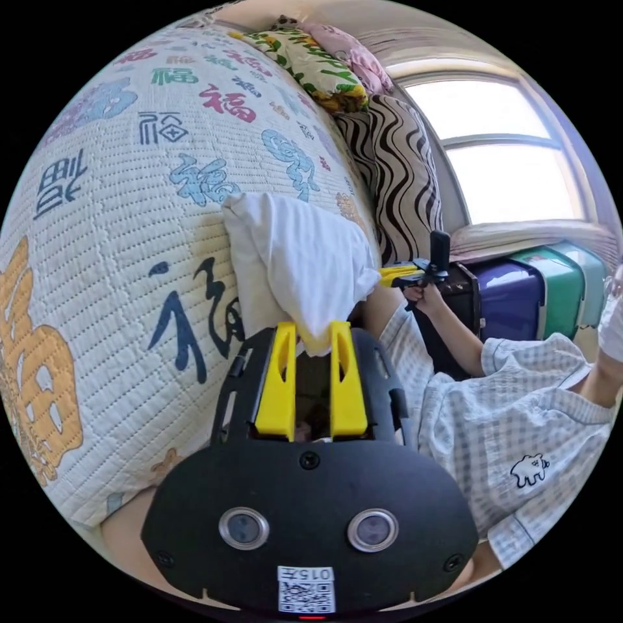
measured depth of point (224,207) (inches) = 6.0
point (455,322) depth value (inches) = 15.4
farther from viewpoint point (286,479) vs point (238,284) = point (238,284)
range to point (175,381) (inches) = 4.4
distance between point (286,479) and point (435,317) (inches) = 19.8
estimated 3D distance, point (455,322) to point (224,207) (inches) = 21.1
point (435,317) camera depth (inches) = 16.3
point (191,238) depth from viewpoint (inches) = 5.4
